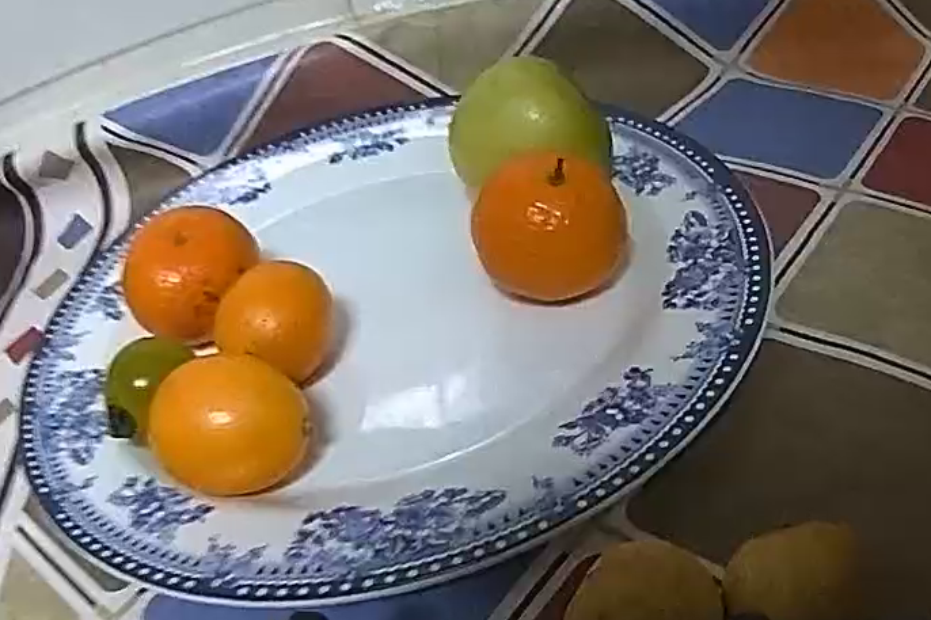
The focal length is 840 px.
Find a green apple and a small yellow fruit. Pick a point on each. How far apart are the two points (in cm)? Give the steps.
Green apple: at (524, 105), depth ≈ 22.8 cm
Small yellow fruit: at (645, 612), depth ≈ 13.3 cm
Gap in the image plane ≈ 12.3 cm
Depth gap = 22.8 − 13.3 = 9.5 cm
Distance = √(gap in the image plane² + depth gap²) = √(12.3² + 9.5²) = 15.5 cm
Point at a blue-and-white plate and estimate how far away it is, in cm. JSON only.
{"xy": [471, 417], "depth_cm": 19.7}
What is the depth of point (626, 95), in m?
0.314
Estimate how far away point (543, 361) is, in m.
0.206
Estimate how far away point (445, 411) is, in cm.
20.0
